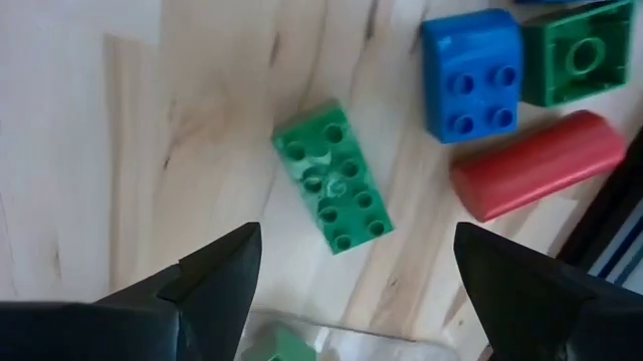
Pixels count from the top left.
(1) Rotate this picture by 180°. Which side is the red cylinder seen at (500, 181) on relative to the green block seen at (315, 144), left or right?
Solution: left
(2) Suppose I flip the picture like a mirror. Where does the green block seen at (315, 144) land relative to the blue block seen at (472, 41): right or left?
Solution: right
